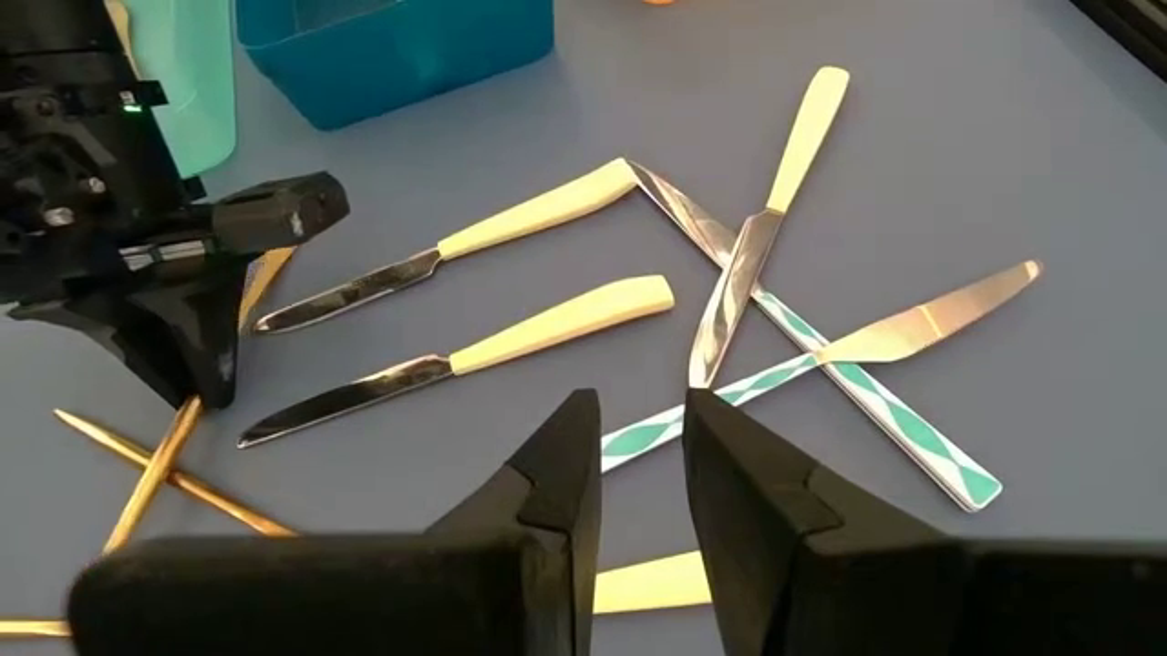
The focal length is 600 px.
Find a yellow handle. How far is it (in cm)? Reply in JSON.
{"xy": [629, 299], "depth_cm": 27.9}
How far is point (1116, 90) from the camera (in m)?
0.316
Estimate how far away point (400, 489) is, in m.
0.260
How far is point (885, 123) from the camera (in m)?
0.325
